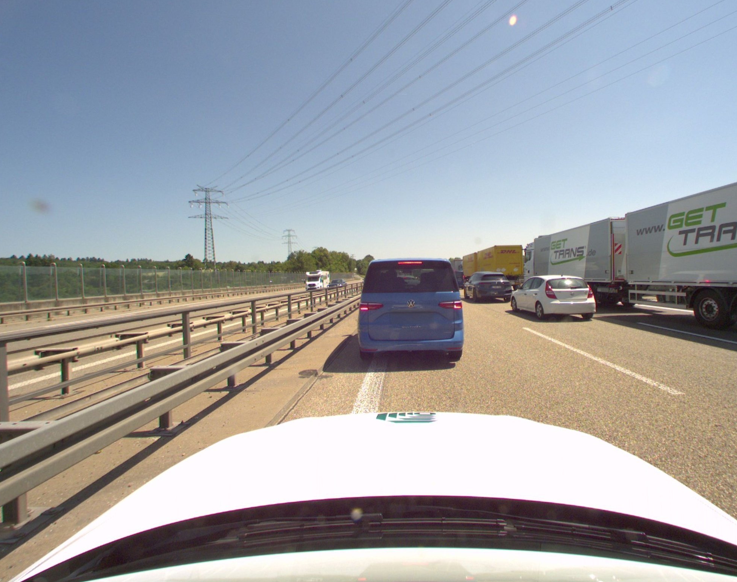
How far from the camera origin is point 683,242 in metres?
9.50

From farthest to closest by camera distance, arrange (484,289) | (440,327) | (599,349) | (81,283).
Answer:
(81,283) → (484,289) → (599,349) → (440,327)

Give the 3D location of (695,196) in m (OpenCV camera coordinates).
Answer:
(8.93, -2.55, 9.07)

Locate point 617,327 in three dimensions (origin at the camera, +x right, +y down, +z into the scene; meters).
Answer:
(6.93, 1.00, 9.59)

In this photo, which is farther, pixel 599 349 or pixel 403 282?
pixel 599 349

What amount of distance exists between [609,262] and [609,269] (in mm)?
260

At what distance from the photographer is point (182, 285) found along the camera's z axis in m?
41.2

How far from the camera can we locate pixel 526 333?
30.0ft

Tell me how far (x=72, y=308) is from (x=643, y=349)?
105ft

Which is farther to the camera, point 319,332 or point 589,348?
point 319,332

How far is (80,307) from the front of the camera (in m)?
27.4

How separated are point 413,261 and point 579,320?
8.14 meters

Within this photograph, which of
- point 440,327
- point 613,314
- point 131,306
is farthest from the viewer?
point 131,306

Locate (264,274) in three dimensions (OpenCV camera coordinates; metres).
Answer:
(-17.42, -2.94, 64.80)

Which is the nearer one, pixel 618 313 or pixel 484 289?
pixel 618 313

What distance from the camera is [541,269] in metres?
20.4

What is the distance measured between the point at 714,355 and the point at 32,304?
33.5 meters

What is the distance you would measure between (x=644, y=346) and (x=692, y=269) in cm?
435

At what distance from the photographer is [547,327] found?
9.98m

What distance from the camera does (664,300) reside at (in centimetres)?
1187

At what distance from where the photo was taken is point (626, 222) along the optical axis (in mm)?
11884

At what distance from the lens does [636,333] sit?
856 centimetres

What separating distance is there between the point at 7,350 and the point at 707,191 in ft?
65.2
